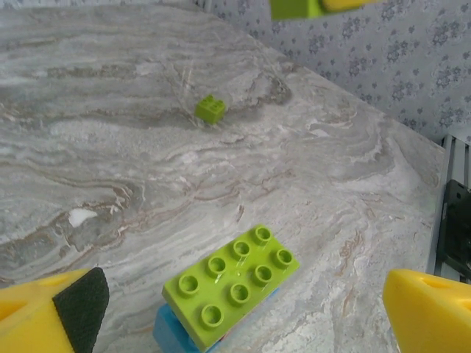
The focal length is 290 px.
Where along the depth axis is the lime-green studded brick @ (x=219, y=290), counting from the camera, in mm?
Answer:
~128 mm.
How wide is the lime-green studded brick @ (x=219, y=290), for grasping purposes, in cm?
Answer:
~3.0 cm.
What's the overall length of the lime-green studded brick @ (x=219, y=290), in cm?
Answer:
~6.3 cm.
